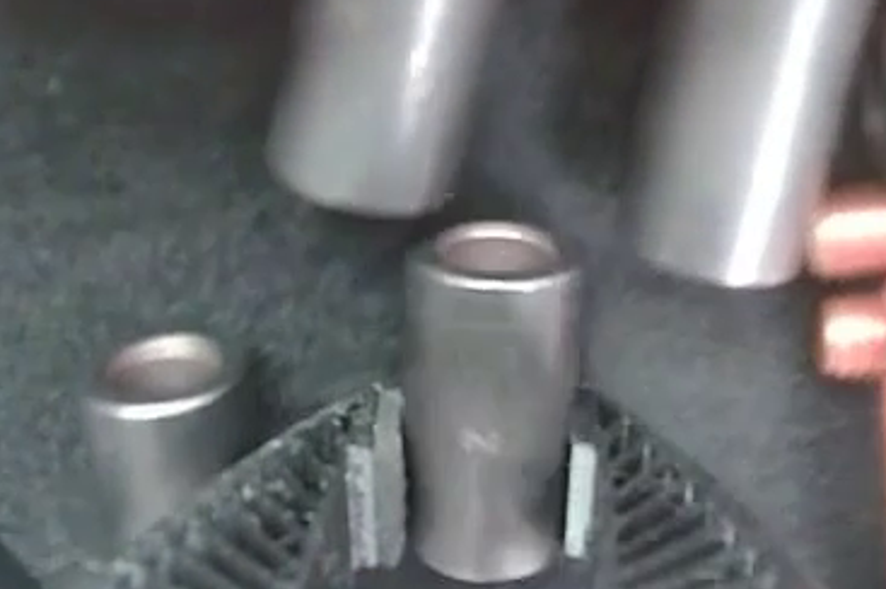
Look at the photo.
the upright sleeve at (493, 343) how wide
1.8 centimeters

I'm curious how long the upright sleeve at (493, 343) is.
4.1 centimeters

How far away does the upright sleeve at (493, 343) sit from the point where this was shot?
11.0 centimeters

